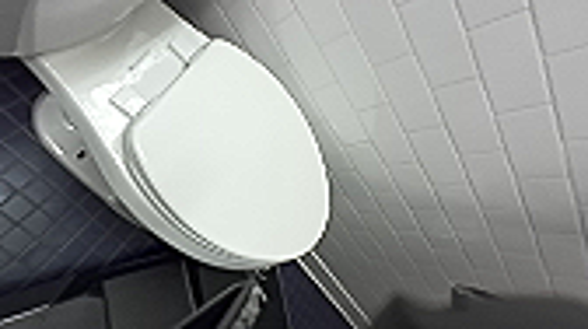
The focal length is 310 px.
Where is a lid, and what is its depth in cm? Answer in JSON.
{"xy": [222, 145], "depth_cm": 54.1}
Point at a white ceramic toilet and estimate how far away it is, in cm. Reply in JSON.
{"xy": [169, 120], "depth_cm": 48.2}
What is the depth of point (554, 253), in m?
0.661
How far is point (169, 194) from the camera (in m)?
0.466
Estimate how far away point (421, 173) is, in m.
0.692
